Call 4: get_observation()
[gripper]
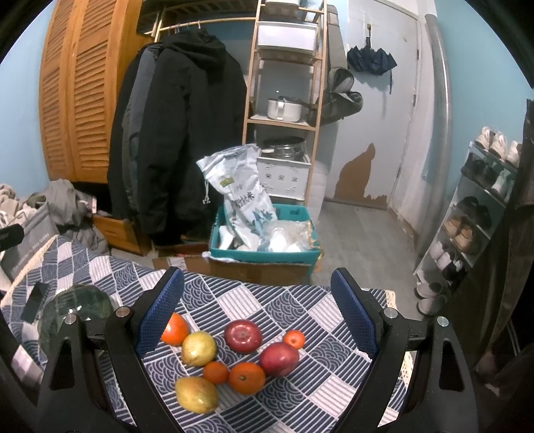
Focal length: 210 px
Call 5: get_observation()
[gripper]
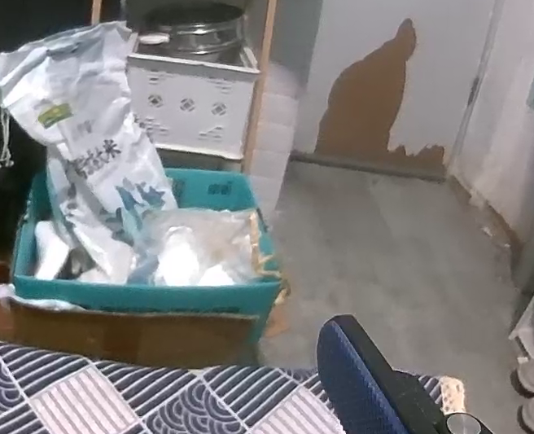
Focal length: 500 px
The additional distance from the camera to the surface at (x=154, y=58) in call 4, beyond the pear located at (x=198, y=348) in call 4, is 9in.
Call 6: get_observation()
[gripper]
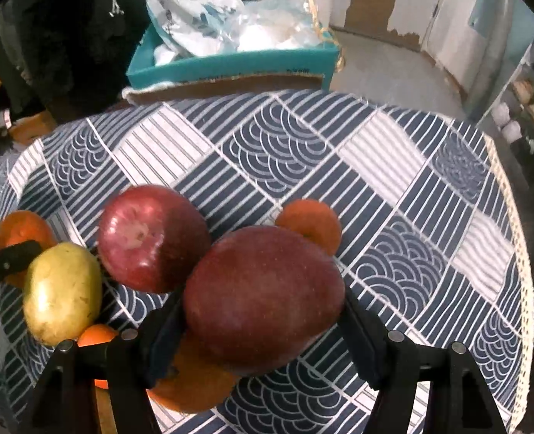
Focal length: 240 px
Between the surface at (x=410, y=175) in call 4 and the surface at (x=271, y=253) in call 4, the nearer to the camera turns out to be the surface at (x=271, y=253) in call 4.
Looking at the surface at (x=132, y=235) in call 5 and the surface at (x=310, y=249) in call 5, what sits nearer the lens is the surface at (x=132, y=235) in call 5.
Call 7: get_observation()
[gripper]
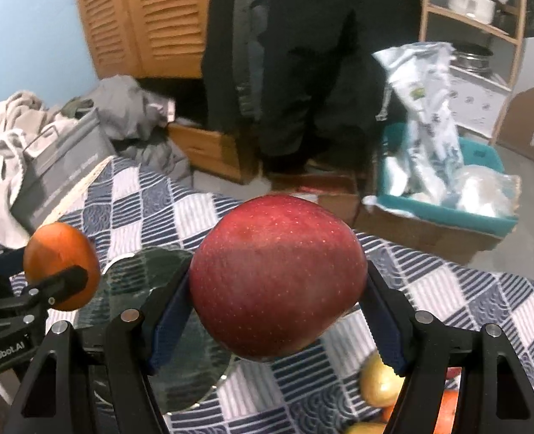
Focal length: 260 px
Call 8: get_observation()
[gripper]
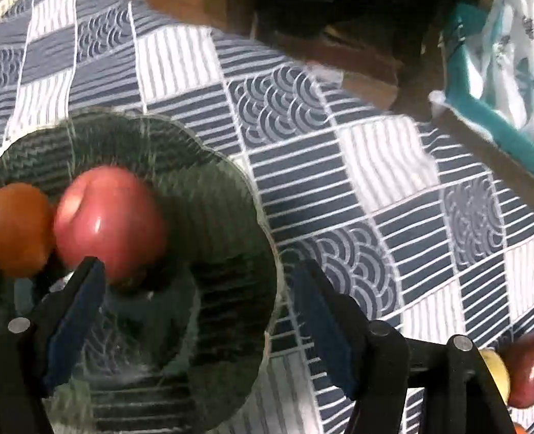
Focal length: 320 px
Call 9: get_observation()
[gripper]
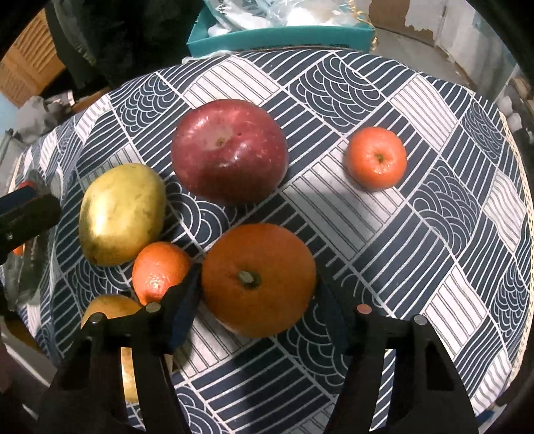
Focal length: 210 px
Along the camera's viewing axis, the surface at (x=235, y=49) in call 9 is 11in out.
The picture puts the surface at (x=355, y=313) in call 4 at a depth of 3in.
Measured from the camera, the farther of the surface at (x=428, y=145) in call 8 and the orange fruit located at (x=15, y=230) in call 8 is the surface at (x=428, y=145) in call 8.
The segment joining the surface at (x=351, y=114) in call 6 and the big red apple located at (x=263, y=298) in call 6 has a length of 8in.
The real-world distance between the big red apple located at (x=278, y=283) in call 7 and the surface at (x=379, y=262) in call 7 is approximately 13in.
